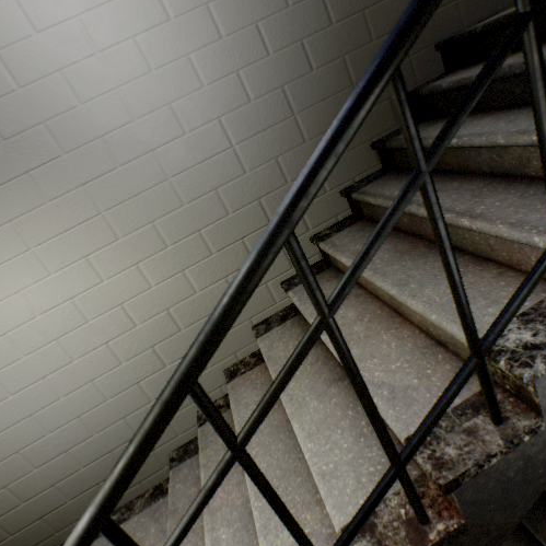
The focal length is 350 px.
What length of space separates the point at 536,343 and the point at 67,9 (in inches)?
88.7

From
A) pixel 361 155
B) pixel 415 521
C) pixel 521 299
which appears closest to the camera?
pixel 521 299

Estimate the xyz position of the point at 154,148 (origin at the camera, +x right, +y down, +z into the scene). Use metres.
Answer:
(-0.63, -0.67, 1.84)

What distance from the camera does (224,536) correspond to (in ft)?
5.33

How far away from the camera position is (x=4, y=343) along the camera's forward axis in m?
1.98

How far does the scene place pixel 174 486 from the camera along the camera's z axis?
2.21 meters

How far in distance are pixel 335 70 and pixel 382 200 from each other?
85cm

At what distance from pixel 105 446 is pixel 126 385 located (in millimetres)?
457

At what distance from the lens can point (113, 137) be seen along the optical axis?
1.78 meters

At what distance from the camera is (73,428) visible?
224 centimetres

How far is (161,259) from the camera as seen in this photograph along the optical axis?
2.04 m

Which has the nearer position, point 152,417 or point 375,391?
point 152,417

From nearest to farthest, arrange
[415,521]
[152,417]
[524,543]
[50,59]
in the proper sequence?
1. [152,417]
2. [415,521]
3. [50,59]
4. [524,543]

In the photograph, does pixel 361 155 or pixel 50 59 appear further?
pixel 361 155

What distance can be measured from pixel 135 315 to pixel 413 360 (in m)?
1.56

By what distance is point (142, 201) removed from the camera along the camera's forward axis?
191 cm

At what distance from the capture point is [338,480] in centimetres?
123

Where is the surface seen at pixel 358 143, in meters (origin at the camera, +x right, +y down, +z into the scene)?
(0.53, -0.80, 2.11)

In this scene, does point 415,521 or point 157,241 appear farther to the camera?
point 157,241

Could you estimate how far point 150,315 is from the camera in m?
2.13

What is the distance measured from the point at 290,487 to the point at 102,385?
1338 millimetres

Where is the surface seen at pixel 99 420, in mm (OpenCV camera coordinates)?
(-1088, 915, 2267)

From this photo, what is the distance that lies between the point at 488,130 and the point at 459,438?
1157mm
